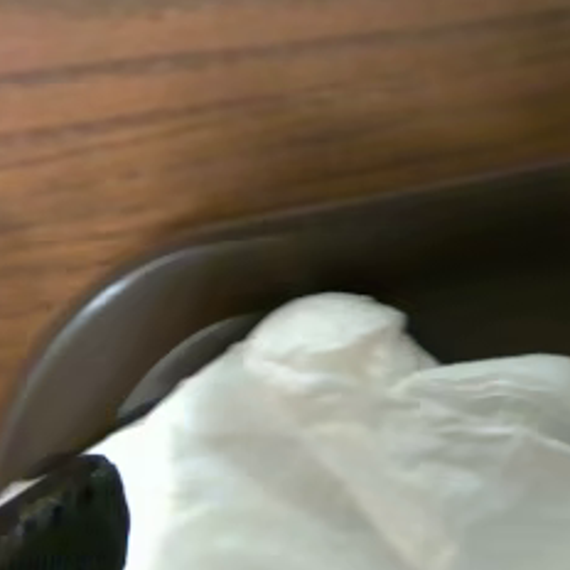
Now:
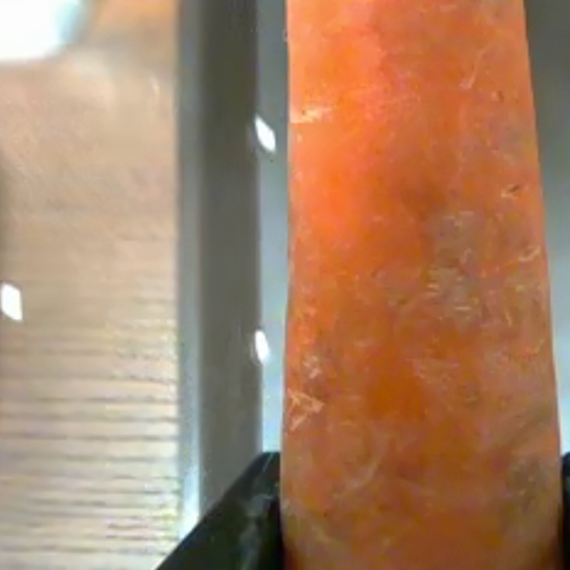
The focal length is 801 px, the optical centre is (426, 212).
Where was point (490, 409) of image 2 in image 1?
moved
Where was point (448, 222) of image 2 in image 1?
moved
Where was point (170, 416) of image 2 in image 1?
out of view
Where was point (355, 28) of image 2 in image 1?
out of view
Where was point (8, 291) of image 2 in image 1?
out of view
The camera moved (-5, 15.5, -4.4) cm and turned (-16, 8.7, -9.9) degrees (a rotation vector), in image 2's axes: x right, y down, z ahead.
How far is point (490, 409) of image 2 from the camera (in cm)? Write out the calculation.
In image 1: it moved, so can't triangulate
Depth by eye: about 8.1 cm
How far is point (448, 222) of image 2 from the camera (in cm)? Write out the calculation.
In image 1: it moved, so can't triangulate
Depth by eye: about 8.5 cm
